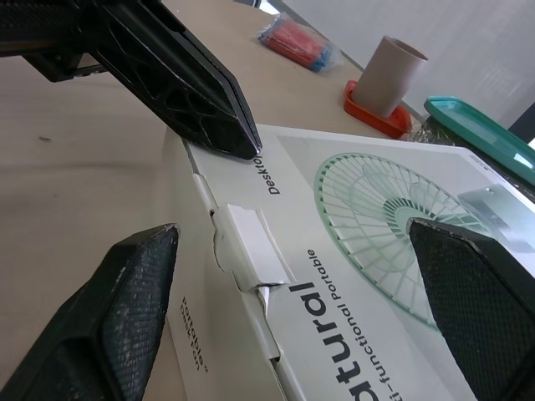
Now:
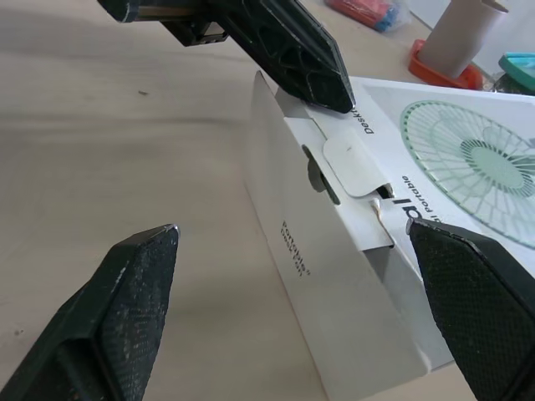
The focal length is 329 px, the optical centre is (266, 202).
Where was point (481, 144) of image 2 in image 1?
[407, 202]
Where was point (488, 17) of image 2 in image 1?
[411, 63]
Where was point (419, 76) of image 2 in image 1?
[353, 115]
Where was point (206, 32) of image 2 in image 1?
moved
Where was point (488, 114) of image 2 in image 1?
[414, 166]
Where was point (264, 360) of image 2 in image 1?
out of view
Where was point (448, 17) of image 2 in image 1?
[376, 61]
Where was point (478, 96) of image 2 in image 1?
[405, 147]
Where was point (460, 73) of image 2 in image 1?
[390, 113]
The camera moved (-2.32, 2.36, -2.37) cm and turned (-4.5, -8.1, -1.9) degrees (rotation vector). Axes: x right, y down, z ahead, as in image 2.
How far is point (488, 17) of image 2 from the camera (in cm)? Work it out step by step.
Match in image 1: (411, 63)
Lens distortion: small
With the camera's turn undone = (411, 63) rotated by (4.5, 8.1, 1.9) degrees = (484, 25)
Parallax in y = 25 − 17 = 8 px, too small to triangulate
Depth ≈ 40.7 cm
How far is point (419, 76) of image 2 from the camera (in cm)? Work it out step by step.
Match in image 1: (353, 115)
Lens distortion: small
With the camera's turn undone = (353, 115) rotated by (4.5, 8.1, 1.9) degrees = (412, 85)
Parallax in y = 85 − 76 = 9 px, too small to triangulate
Depth ≈ 46.2 cm
